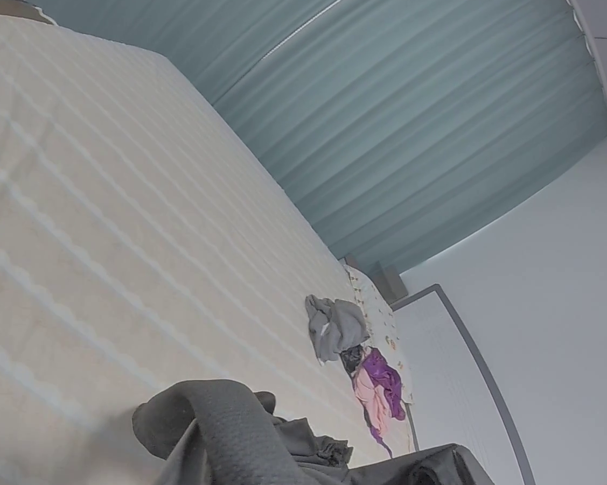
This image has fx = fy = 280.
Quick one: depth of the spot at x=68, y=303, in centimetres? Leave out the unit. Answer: 20.8
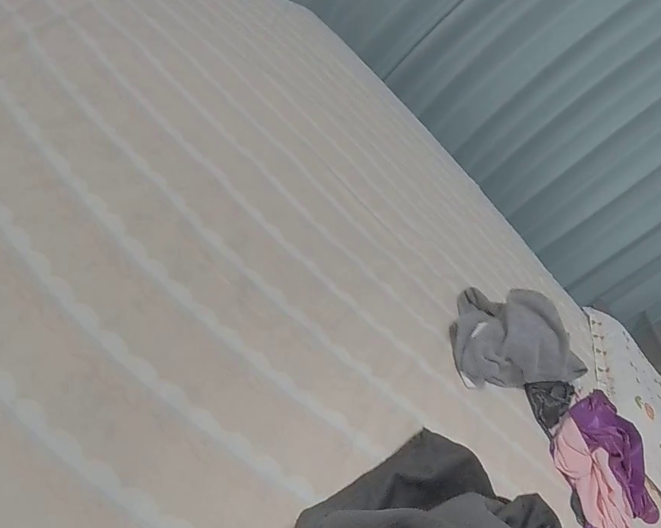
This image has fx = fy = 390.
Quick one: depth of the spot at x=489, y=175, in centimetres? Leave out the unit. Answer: 158.5
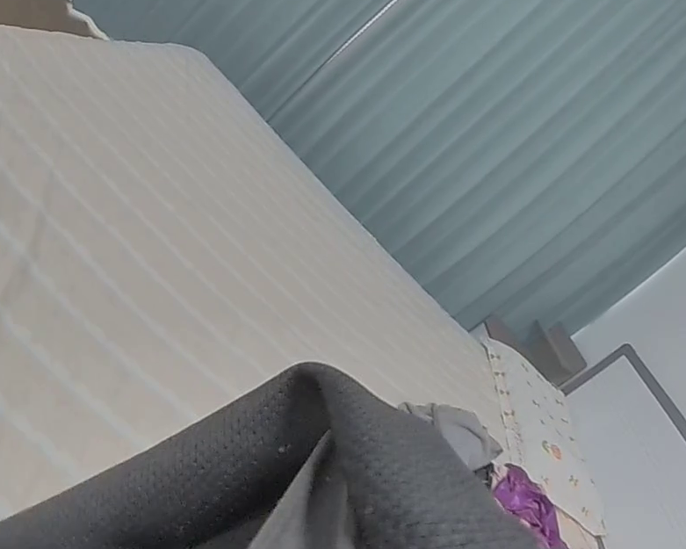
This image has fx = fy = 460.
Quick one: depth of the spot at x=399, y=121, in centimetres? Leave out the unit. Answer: 173.5
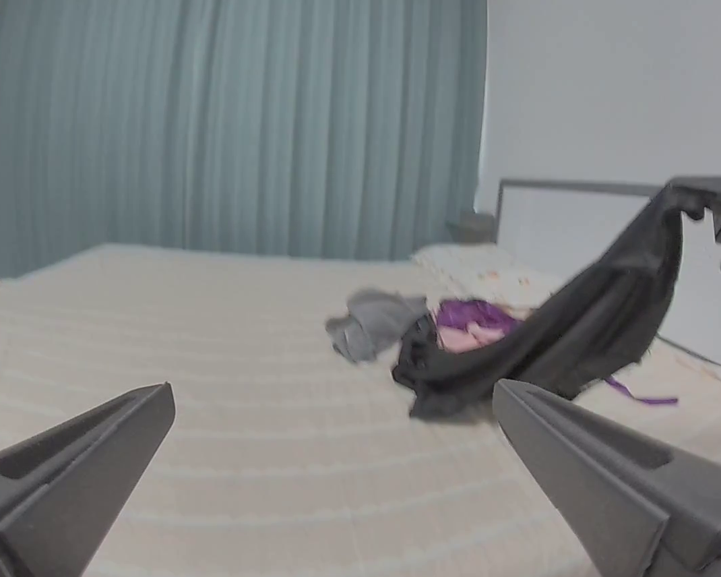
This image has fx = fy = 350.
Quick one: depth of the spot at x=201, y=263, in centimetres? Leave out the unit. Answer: 136.6
